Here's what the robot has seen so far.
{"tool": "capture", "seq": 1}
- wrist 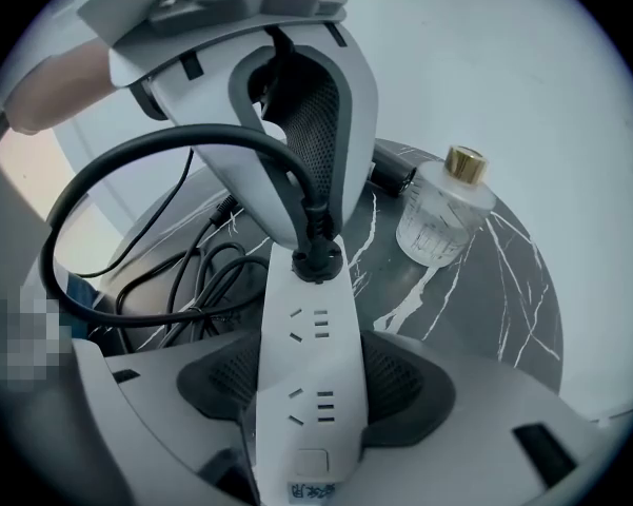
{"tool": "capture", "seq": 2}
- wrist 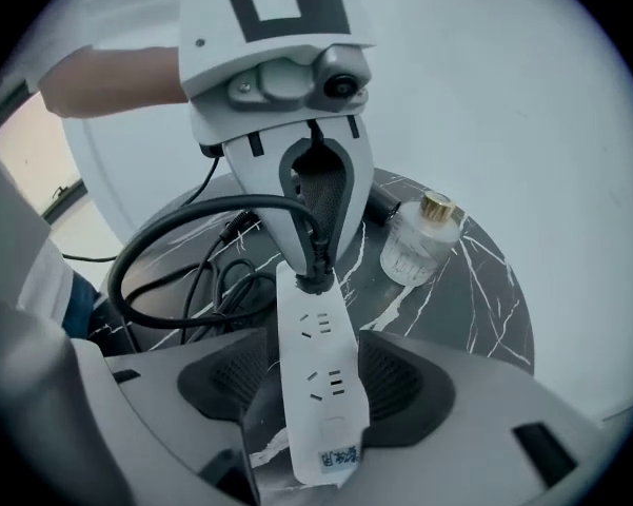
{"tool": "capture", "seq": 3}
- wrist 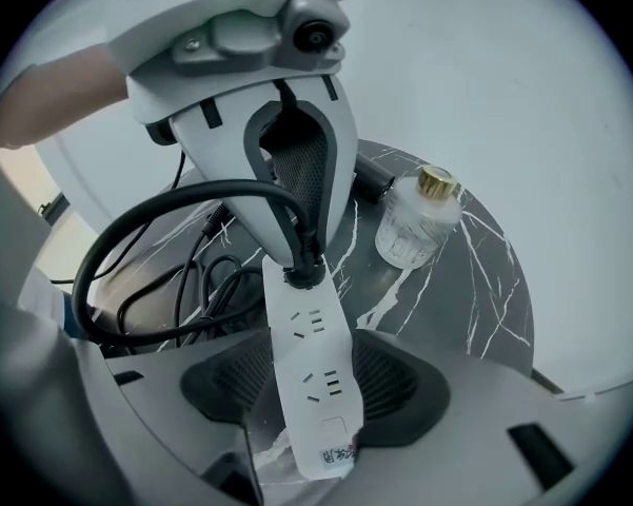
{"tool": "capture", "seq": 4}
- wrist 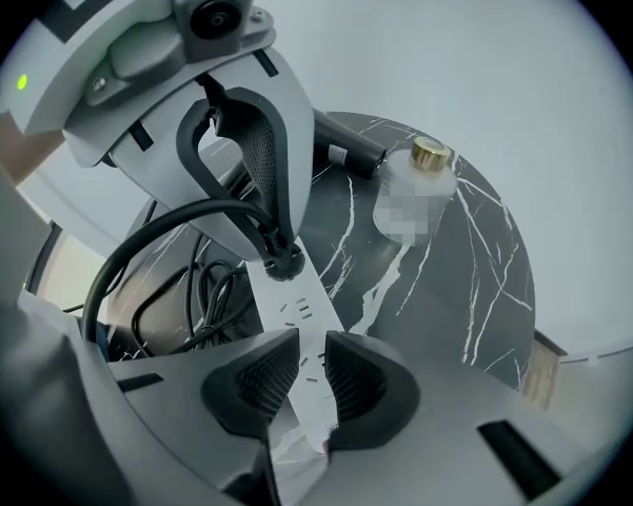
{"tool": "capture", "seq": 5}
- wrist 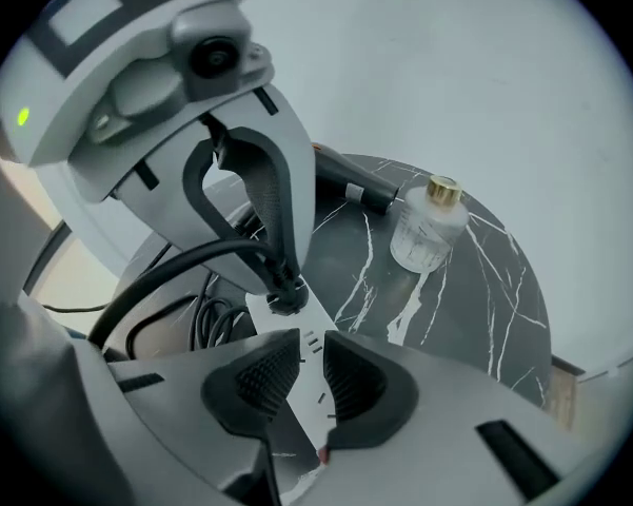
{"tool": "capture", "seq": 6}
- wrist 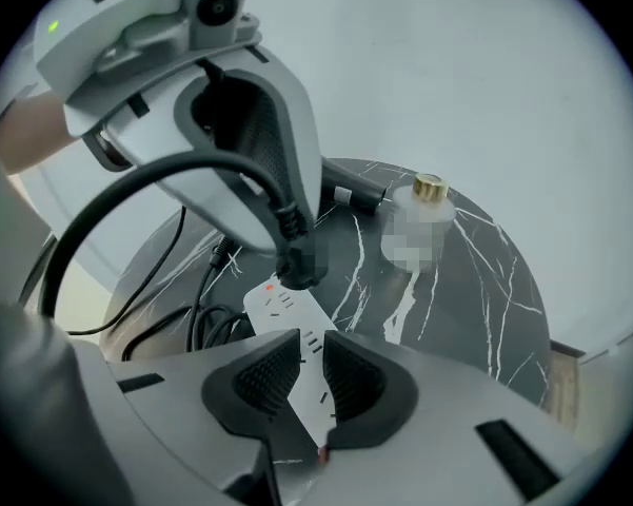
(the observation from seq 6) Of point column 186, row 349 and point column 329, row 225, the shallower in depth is point column 186, row 349.
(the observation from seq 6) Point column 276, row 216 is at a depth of 85 millimetres.
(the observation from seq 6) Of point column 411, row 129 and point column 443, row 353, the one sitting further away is point column 411, row 129.
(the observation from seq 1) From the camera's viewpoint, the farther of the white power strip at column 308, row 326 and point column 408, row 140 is point column 408, row 140.
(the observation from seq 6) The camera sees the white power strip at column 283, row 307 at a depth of 124 millimetres.
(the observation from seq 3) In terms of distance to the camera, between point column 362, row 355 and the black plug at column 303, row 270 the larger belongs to the black plug at column 303, row 270.
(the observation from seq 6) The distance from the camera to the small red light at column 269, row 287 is 138 millimetres.
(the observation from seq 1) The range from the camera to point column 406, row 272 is 128 millimetres.
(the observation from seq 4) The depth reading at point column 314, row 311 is 123 millimetres.
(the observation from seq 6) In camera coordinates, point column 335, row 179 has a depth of 229 millimetres.
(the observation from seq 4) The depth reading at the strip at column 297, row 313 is 123 millimetres.
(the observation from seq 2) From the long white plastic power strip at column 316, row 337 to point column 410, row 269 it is 113 millimetres.
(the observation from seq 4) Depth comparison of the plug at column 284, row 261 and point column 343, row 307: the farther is point column 343, row 307.
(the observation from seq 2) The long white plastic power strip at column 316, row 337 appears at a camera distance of 104 millimetres.
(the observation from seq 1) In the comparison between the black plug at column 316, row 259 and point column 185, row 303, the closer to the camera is the black plug at column 316, row 259.
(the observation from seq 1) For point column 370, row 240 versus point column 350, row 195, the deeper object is point column 370, row 240.
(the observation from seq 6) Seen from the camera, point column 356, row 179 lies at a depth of 224 millimetres.
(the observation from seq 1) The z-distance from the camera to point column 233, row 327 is 107 millimetres.
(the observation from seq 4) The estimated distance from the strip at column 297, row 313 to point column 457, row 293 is 161 millimetres.
